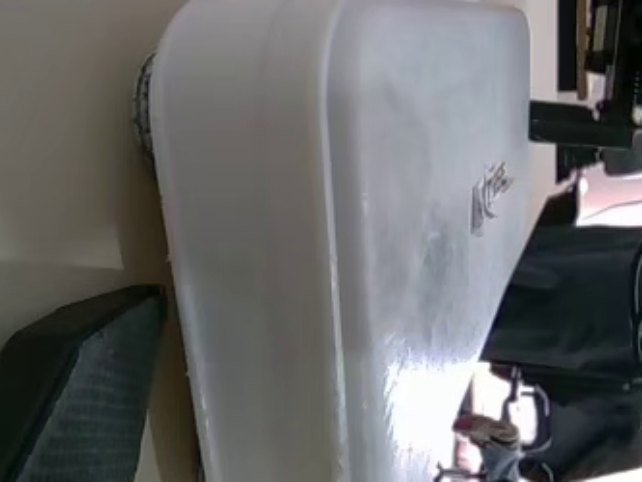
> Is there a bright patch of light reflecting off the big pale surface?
Yes, there is a bright glare on its lower part.
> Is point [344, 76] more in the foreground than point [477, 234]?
Yes
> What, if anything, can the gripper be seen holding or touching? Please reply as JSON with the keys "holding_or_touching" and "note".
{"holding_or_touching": null, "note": "No contact is clearly visible; a dark finger is at the left edge with a gap beside it."}
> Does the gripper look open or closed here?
Can't tell; only one finger shows
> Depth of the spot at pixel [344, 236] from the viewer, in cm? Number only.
8.8
